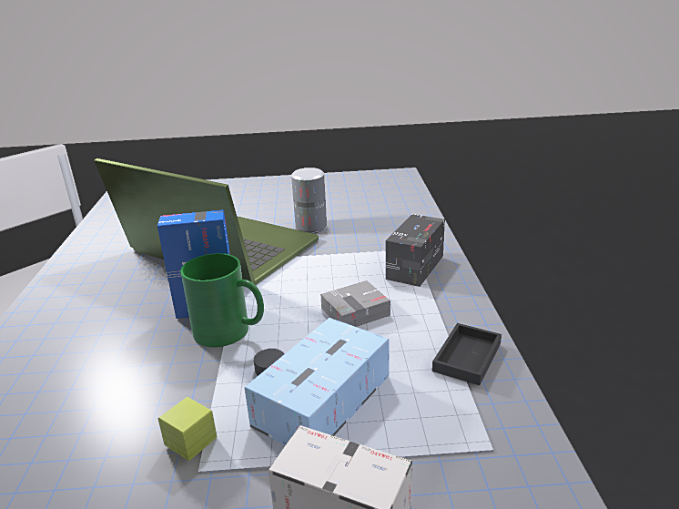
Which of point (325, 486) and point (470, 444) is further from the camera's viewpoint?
point (470, 444)

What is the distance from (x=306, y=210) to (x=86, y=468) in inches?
25.23

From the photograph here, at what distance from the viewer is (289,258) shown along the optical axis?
1.06 metres

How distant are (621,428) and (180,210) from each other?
159.9 centimetres

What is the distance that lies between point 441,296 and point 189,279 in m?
0.41

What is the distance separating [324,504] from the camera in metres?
0.53

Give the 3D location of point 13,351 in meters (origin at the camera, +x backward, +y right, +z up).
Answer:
(-0.848, -0.485, -0.145)

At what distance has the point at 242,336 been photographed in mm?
851

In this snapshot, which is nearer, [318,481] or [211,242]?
[318,481]

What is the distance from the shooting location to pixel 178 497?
603 mm

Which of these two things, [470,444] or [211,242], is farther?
[211,242]

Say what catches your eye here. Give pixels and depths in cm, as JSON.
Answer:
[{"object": "can", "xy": [309, 199], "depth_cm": 113.7}, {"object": "box", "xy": [414, 249], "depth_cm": 93.7}]

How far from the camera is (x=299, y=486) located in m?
0.53

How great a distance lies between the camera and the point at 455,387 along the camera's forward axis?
73.7 centimetres

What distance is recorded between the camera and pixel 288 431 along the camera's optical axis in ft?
2.11

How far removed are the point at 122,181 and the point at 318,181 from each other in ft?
1.19

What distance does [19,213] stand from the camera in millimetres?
1933

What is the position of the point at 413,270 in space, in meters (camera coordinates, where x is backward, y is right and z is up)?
(-0.956, 0.124, -0.027)
